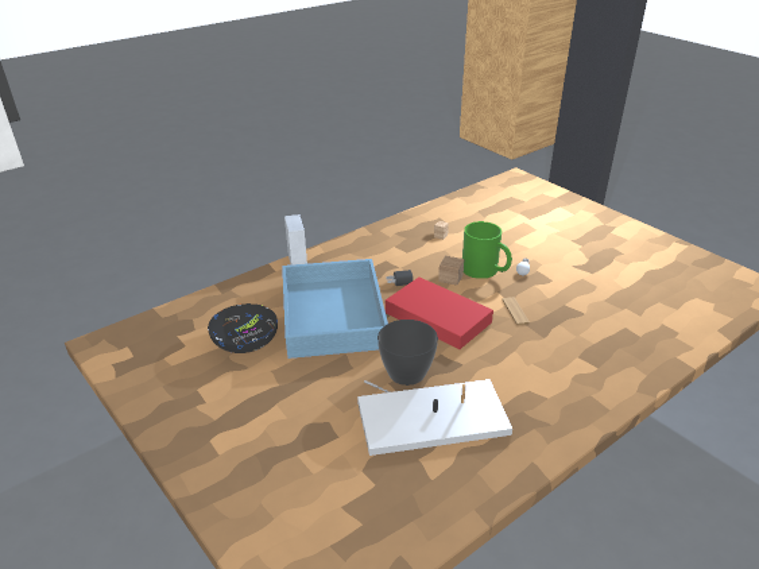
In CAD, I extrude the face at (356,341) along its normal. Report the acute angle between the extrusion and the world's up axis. 90°
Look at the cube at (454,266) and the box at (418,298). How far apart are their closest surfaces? 4.5 cm
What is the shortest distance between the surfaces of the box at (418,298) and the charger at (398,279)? 1.4 cm
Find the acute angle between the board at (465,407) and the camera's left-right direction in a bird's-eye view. 10°
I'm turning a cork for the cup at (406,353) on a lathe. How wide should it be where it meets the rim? 9.0 cm
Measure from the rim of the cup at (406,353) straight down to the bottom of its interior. 7.1 cm
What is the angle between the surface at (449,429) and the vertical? 89°
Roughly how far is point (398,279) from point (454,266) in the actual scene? 11.0 cm
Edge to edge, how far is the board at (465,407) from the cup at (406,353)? 1.8 cm
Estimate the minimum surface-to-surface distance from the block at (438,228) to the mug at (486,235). 9.5 cm
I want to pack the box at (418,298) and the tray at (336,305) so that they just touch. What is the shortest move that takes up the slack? 0.7 cm
